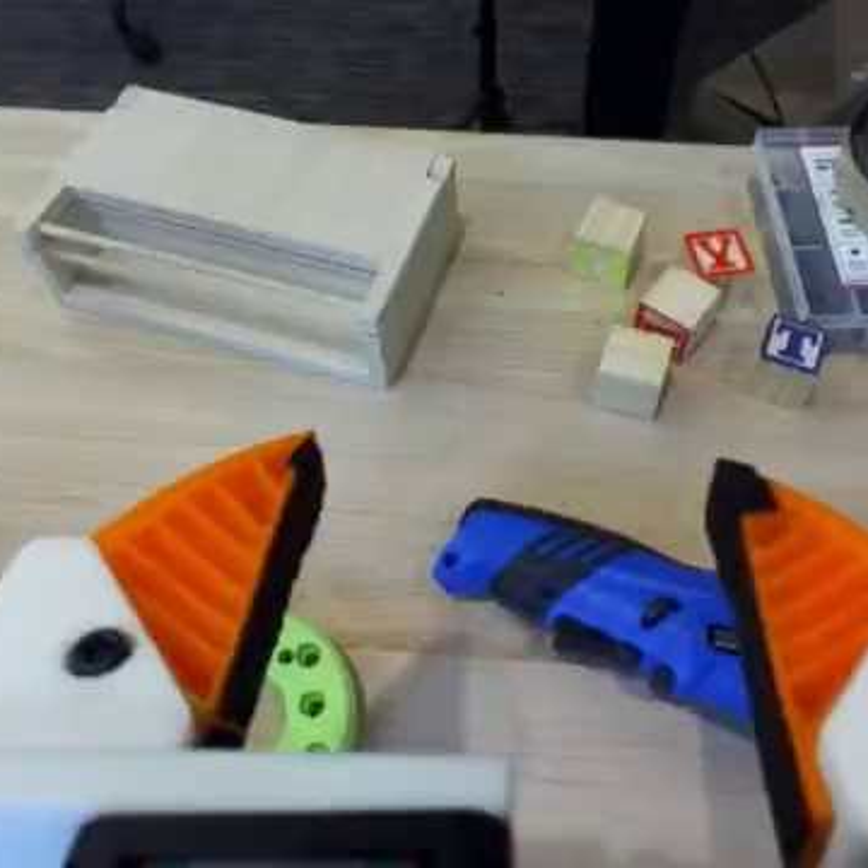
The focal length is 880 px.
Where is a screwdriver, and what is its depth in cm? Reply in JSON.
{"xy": [594, 603], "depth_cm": 33.8}
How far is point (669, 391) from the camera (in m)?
0.432
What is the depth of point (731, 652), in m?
0.323
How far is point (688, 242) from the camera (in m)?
0.442
